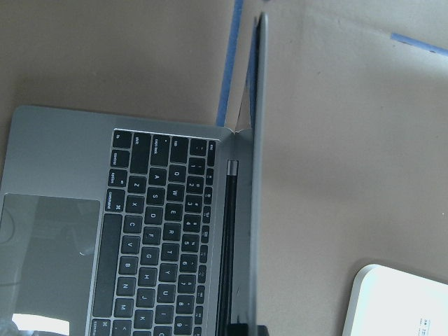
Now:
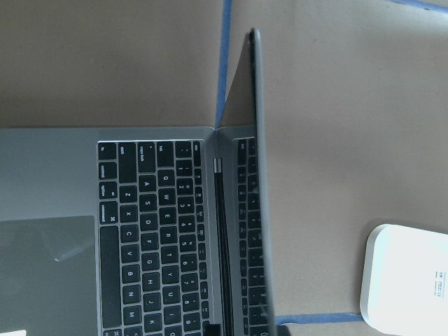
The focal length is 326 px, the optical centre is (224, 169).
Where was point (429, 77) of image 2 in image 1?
[432, 118]
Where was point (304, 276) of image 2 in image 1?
[287, 311]
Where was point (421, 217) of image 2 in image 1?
[412, 259]
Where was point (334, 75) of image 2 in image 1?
[337, 108]
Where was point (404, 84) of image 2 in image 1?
[406, 123]
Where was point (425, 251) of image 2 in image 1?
[414, 295]
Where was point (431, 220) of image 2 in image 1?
[422, 264]
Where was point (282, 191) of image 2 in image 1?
[273, 220]
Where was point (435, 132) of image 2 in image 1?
[433, 174]
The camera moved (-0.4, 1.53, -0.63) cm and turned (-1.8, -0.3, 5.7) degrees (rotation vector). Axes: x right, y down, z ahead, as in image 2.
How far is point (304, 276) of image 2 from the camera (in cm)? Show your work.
Match in image 1: (287, 311)
Lens distortion: small
Corrected for the turn = (287, 311) rotated by (1.8, 0.3, -5.7) degrees = (301, 292)
Disparity in y = 292 - 276 = 16 px
Pixels from centre = 292 - 169 = 123 px
Depth = (focal length * move down - pixels from centre * move ahead) / disparity = (326 * 1.53 - 123 * (-0.63)) / 16 = (498.78 - (-77.49)) / 16 = 576.27 / 16 = 36.0 cm
